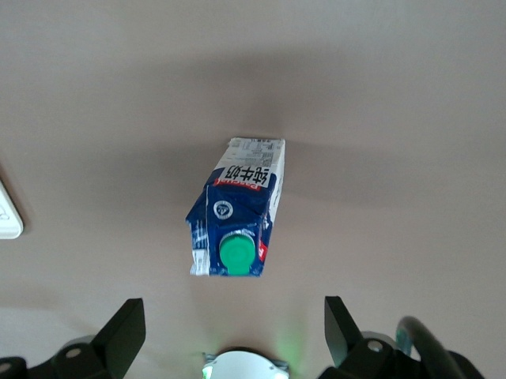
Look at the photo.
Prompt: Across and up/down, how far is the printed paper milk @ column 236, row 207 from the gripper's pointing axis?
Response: left: 0.2 inches, up: 1.3 inches

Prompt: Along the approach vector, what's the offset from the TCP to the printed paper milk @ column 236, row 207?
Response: 4.4 inches

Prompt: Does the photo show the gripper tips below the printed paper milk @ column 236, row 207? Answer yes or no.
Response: yes

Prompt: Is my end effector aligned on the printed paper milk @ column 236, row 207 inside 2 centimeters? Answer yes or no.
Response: no

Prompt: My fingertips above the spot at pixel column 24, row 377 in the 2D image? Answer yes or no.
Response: yes

